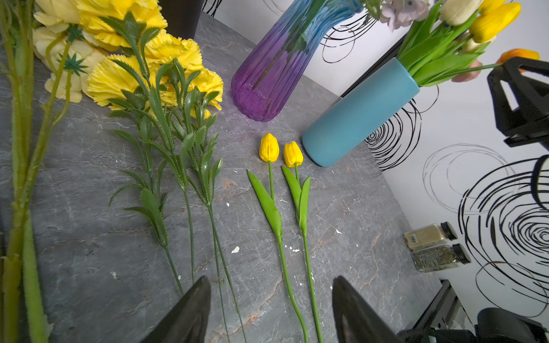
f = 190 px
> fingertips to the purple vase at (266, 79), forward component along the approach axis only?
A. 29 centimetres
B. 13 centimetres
A. 29 centimetres
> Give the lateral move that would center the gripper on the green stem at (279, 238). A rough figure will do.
1 centimetre to the right.
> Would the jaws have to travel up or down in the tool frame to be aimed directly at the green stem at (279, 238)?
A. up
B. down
B. down
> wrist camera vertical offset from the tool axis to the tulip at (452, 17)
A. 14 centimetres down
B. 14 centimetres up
B. 14 centimetres up
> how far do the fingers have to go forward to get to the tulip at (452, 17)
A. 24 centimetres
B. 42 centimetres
A. 24 centimetres
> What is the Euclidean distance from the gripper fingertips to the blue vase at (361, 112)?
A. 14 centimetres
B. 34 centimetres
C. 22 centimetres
B. 34 centimetres
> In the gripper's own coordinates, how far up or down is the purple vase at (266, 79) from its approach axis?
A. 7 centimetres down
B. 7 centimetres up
B. 7 centimetres up
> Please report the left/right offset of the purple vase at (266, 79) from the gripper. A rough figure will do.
1 centimetre to the left.
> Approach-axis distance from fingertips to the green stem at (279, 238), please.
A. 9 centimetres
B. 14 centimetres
B. 14 centimetres
